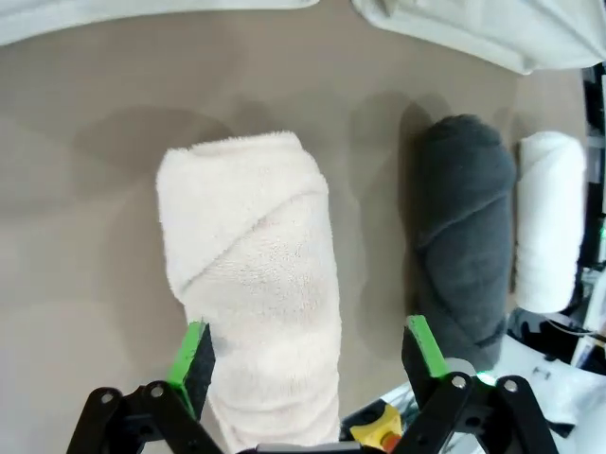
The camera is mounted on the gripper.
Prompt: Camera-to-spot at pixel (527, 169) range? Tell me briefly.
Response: It's about 31.0 centimetres away.

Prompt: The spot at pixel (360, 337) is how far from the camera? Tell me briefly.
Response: Estimated at 26.8 centimetres.

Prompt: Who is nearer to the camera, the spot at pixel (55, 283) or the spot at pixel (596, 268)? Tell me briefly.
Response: The spot at pixel (55, 283) sits closer.

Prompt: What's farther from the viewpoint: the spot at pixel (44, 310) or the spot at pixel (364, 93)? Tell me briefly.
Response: The spot at pixel (364, 93) lies farther out.

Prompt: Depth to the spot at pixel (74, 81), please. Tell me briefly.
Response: About 14.3 centimetres from the camera.

